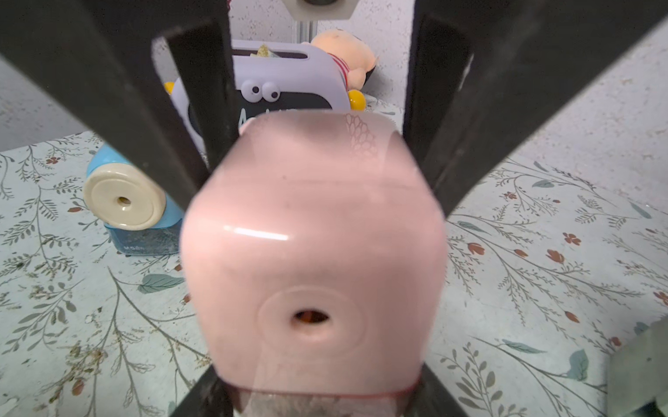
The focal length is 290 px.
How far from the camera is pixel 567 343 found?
0.221 metres

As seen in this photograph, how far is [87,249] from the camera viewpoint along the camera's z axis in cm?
23.0

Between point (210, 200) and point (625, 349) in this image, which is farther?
point (625, 349)

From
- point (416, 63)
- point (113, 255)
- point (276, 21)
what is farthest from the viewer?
point (276, 21)

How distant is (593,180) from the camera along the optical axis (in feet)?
1.428

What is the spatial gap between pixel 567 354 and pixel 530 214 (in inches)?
6.20

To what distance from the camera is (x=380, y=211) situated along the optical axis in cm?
5.3

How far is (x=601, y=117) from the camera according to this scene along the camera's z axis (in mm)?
405

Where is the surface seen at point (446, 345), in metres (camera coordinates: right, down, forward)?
(0.078, 0.089, 0.209)

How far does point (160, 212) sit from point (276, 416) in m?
0.173

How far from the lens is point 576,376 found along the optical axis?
0.670 ft

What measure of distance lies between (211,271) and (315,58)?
1.081 ft

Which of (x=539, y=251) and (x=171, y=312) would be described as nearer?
(x=171, y=312)

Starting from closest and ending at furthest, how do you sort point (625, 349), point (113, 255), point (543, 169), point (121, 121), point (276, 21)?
point (121, 121)
point (625, 349)
point (113, 255)
point (543, 169)
point (276, 21)

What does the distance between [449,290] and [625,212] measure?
27.0cm

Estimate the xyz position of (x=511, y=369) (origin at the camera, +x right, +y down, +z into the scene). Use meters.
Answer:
(0.118, 0.100, 0.202)

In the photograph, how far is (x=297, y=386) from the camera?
2.73 inches

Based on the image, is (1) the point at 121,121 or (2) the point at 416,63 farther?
(2) the point at 416,63

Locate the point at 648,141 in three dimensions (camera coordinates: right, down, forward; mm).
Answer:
(390, -77, 388)

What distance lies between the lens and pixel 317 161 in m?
0.064

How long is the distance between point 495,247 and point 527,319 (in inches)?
2.84

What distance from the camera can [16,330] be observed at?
7.01 inches

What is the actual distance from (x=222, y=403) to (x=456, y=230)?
269mm
